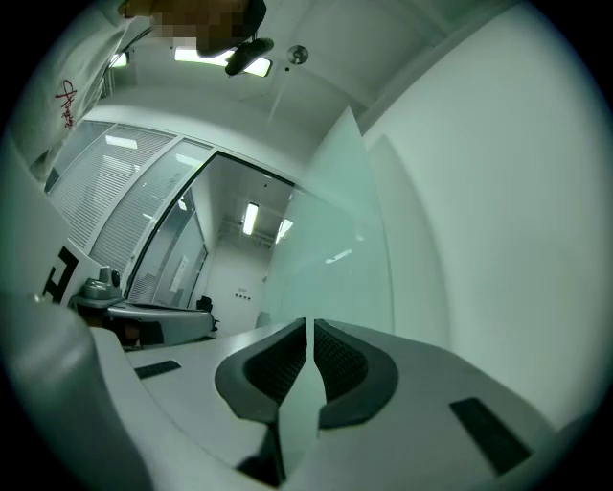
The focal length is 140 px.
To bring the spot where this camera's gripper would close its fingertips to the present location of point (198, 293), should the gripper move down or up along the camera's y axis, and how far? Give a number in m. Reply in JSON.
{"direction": "down", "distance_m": 1.269}

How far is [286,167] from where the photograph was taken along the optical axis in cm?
139.6

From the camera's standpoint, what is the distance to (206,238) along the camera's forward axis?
2988mm

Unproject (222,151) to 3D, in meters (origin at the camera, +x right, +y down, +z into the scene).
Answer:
(-0.803, -0.880, 1.109)

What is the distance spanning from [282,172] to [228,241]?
11.998 feet

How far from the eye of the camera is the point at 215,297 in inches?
137.25

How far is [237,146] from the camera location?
3.953 feet

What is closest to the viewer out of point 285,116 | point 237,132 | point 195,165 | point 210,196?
point 195,165

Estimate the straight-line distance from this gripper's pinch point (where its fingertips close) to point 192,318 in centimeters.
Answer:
11.6

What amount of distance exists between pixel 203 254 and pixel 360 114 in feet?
14.45

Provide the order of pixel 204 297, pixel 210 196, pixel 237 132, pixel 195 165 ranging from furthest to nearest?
pixel 204 297 > pixel 210 196 > pixel 237 132 > pixel 195 165

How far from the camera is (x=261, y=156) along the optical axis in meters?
1.29

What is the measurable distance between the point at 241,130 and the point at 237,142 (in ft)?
0.91

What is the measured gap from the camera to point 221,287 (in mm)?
3656

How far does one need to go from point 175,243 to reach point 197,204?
0.73 metres

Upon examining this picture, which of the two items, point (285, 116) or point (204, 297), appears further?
point (204, 297)

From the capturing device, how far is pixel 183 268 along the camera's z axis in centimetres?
225.2

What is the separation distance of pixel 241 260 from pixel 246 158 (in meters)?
3.56

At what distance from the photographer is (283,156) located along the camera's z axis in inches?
56.61

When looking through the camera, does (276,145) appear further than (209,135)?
Yes

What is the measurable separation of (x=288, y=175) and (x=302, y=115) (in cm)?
133.3

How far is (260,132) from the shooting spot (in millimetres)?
1443

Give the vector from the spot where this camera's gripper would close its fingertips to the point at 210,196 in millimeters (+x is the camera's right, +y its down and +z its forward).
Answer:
(-1877, -1004, 2299)

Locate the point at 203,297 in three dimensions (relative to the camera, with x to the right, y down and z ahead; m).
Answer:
(-2.752, 1.384, 3.211)

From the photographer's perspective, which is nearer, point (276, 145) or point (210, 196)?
point (276, 145)

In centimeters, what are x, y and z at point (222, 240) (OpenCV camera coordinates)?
(-263.4, -15.8, 409.6)
